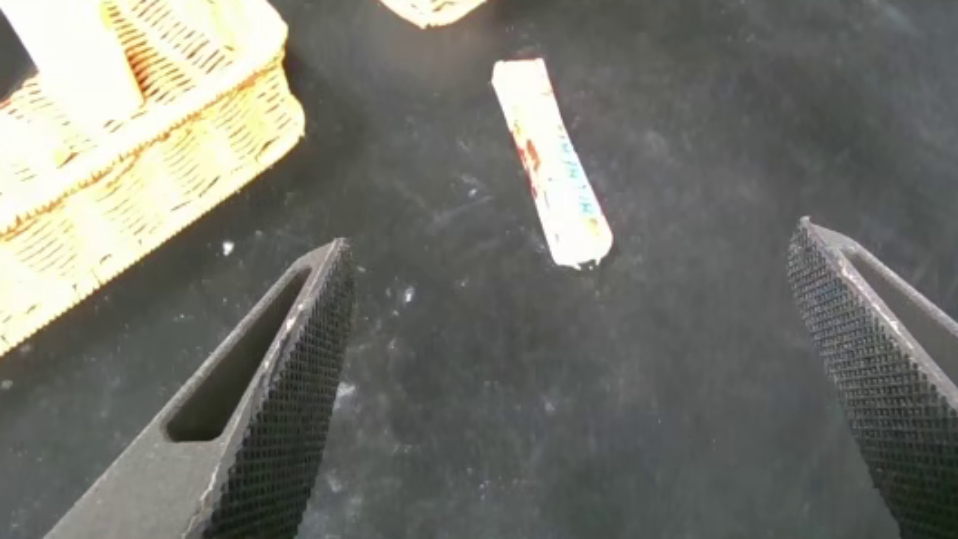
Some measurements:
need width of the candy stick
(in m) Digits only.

0.029

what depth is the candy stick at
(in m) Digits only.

0.314

